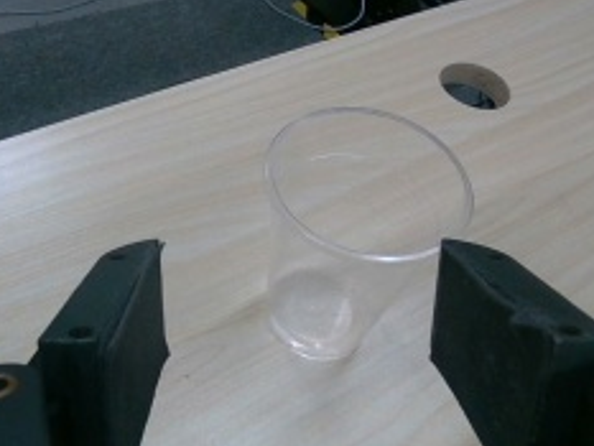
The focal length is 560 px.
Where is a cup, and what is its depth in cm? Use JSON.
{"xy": [370, 194], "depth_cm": 23.4}
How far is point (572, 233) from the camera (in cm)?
30.8
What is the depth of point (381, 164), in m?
0.22
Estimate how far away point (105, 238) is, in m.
0.27
